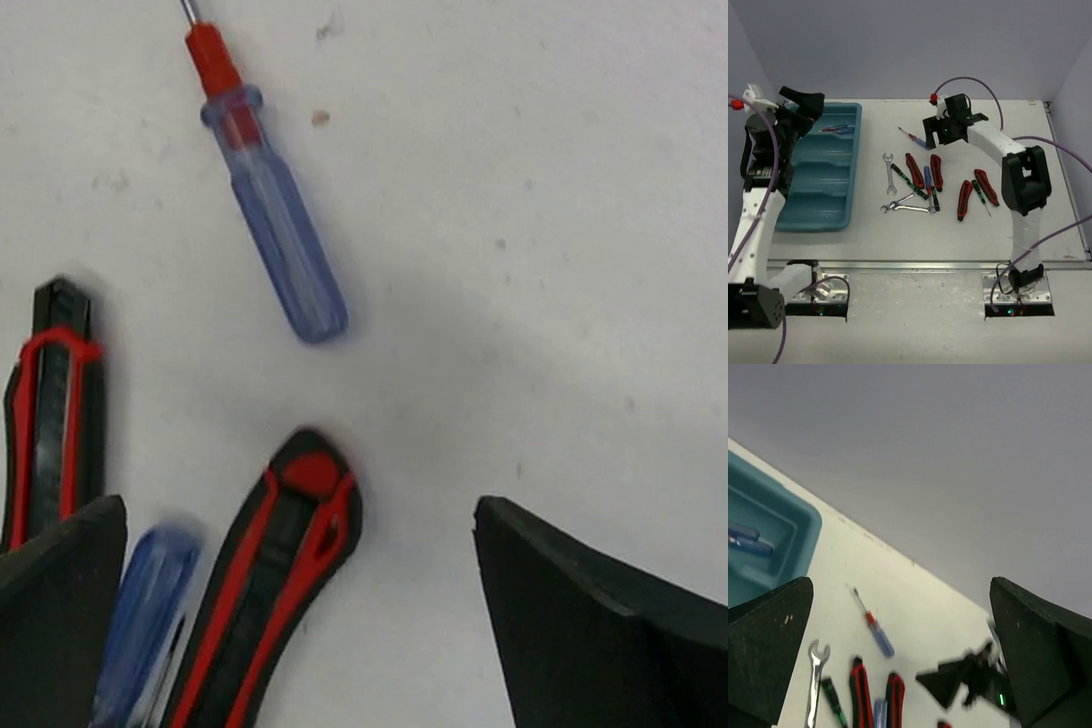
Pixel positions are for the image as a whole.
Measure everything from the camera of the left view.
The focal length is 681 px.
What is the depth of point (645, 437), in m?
0.221
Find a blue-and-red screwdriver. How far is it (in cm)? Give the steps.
Pixel: (273, 216)
Edge pixels: (229, 175), (279, 155)
Span in the image = √((279 − 229)² + (175 − 155)²) = 54 px
Actual span ≈ 1.7 cm
Depth = focal length × actual span ÷ span in the image = 681 × 1.7 ÷ 54 = 21.4 cm
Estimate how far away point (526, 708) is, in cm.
11.4
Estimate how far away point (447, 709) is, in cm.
24.0
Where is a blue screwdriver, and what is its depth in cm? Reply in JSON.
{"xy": [133, 645], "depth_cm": 23.9}
